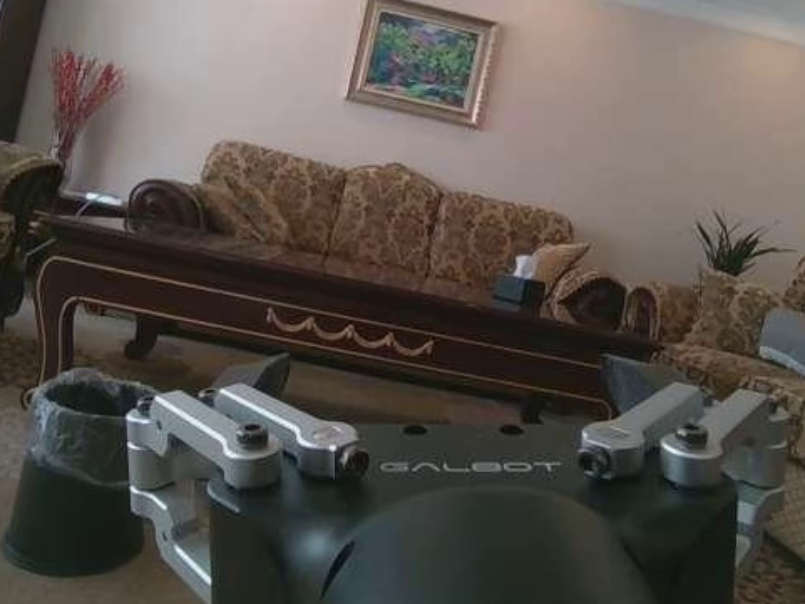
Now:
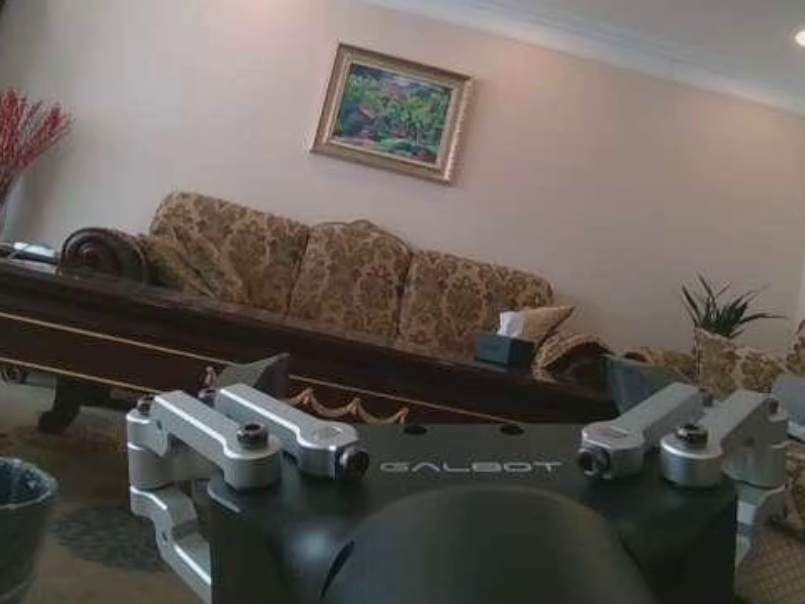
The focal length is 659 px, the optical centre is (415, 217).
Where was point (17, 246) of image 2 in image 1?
[89, 197]
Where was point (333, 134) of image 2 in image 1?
[366, 82]
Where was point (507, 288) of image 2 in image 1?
[530, 226]
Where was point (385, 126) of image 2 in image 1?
[415, 72]
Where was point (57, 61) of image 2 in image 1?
[107, 18]
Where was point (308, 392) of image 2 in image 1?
[350, 328]
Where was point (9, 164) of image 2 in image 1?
[72, 119]
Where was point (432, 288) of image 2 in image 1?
[460, 227]
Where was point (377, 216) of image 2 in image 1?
[408, 159]
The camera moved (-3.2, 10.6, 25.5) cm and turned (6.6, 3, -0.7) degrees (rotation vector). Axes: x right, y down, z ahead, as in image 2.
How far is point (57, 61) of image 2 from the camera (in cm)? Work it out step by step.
In image 1: (107, 18)
Lens distortion: small
Without the rotation = (107, 18) rotated by (-6.6, -3, 0.7) degrees = (75, 90)
Disparity in y = 90 - 61 = 29 px
Pixels from centre = 90 - 217 = -127 px
Depth = (focal length × move down - pixels from centre × move ahead) / disparity = (659 × 10.6 - (-127) × 25.5) / 29 = (6985.4 - (-3238.5)) / 29 = 10223.9 / 29 = 352.5 cm
